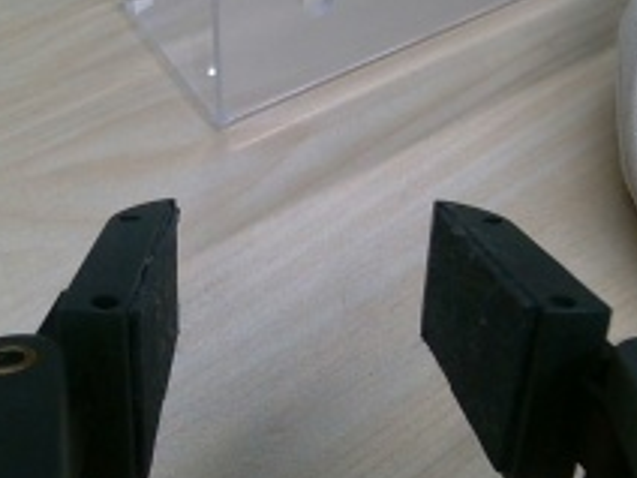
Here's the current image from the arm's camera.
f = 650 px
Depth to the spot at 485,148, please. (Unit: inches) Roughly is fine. approximately 7 in
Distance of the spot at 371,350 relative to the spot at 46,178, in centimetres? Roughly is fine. approximately 9 cm
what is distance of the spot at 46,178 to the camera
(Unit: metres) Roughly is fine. approximately 0.16 m
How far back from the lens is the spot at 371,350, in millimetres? approximately 147 mm
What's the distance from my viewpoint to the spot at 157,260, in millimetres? approximately 92 mm
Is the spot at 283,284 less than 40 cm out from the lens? yes
